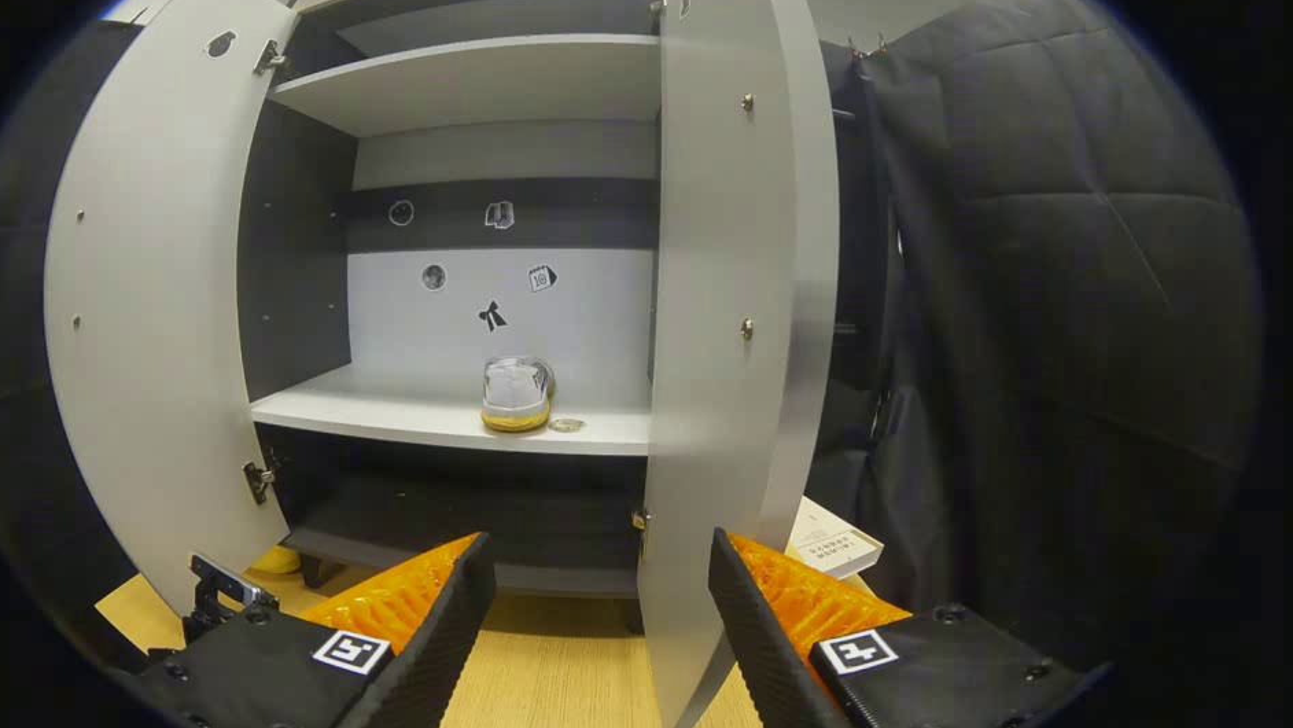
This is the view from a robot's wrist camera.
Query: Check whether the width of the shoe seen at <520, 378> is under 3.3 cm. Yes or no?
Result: no
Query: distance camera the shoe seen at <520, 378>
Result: Maybe 41.3 cm.
